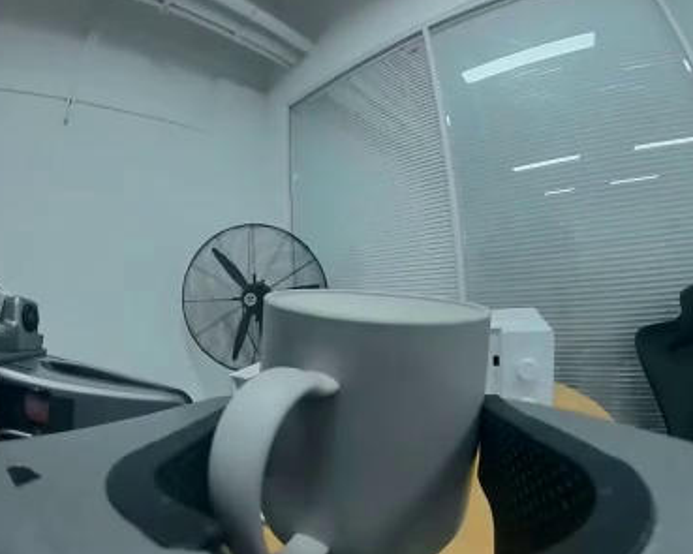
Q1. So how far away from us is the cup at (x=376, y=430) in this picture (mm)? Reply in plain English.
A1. The estimated depth of the cup at (x=376, y=430) from the camera is 84mm.

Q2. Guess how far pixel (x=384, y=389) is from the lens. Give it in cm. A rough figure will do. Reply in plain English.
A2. Pixel (x=384, y=389) lies at roughly 8cm from the camera.

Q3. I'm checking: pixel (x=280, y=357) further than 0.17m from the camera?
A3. no

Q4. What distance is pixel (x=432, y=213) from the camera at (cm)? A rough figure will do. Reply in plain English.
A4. The depth of pixel (x=432, y=213) is 120cm.

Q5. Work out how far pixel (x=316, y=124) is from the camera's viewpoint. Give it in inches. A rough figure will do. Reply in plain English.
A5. From the lens, pixel (x=316, y=124) is about 65in away.

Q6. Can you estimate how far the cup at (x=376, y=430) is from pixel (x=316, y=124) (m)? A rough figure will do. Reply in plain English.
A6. The direct distance between pixel (x=316, y=124) and the cup at (x=376, y=430) works out to 1.89m.

